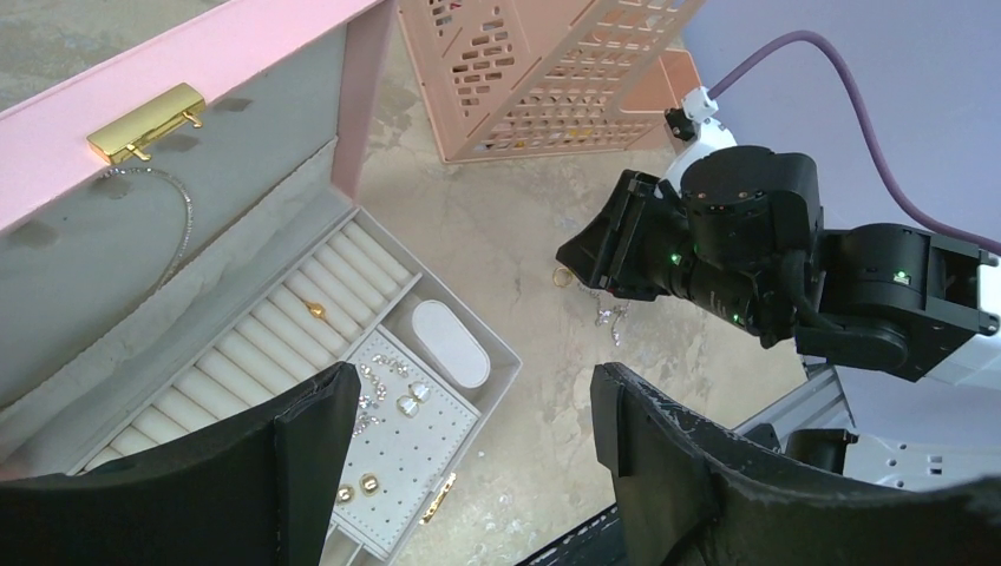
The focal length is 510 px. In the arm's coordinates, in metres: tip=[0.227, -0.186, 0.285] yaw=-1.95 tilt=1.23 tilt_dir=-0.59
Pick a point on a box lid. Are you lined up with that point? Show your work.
Box lid: at (280, 59)
Going straight down, the gripper lands at: (307, 429)
Error right in the image ≈ -0.067 m
Error up in the image ≈ 0.104 m
Image right, in the arm's axes = (cos(yaw), sin(yaw)) = (cos(-1.95), sin(-1.95)) = (-0.370, -0.929)
Image up, in the arm's axes = (-sin(yaw), cos(yaw)) = (0.929, -0.370)
Move = error right × image right + error up × image up = -0.067 × (-0.370, -0.929) + 0.104 × (0.929, -0.370) = (0.121, 0.024) m
New position = tip + move = (0.227, -0.186) + (0.121, 0.024) = (0.348, -0.162) m
Length of the move = √(0.121² + 0.024²) = 0.123 m
Lined up (within 0.02 m)? 0.123 ≥ 0.02, so no
